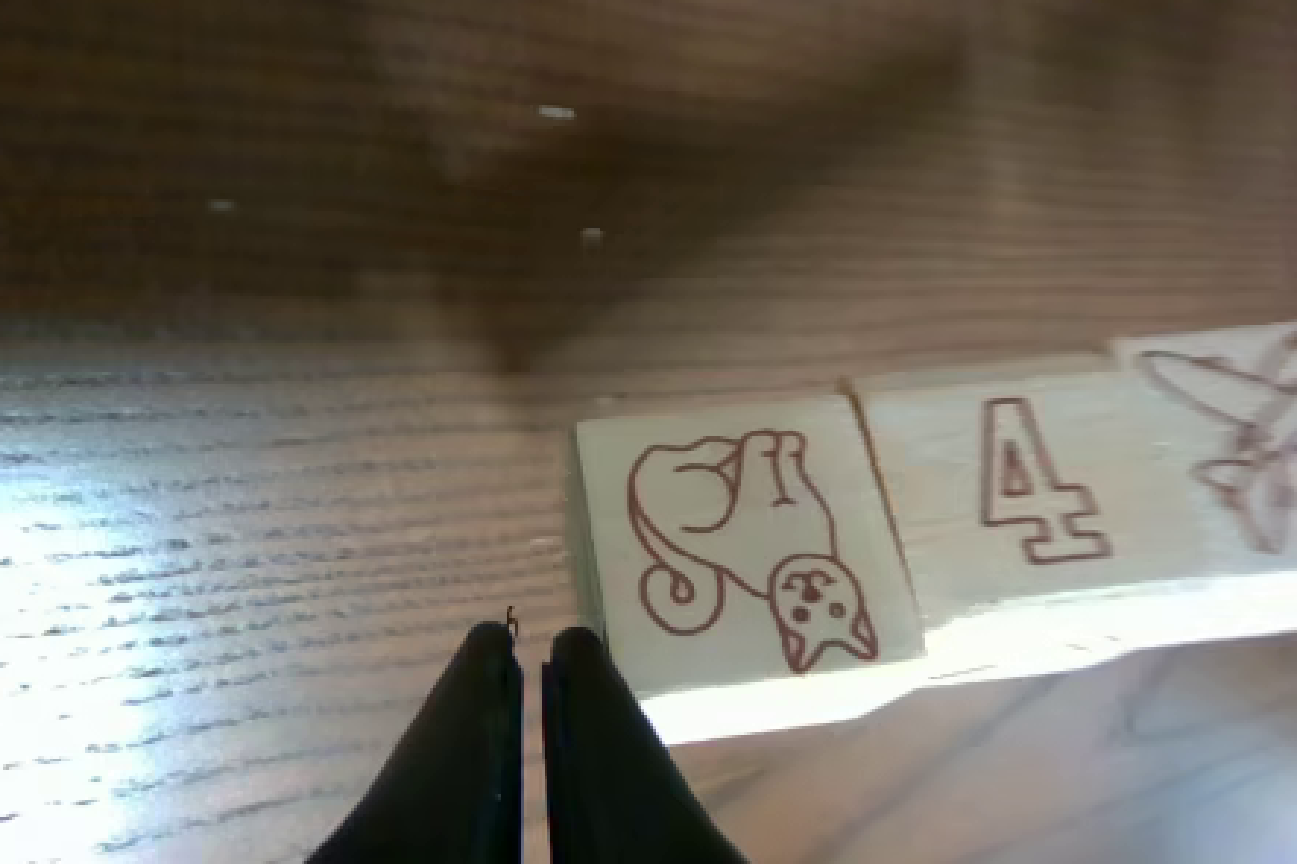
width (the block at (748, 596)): 30 mm
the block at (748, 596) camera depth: 86 mm
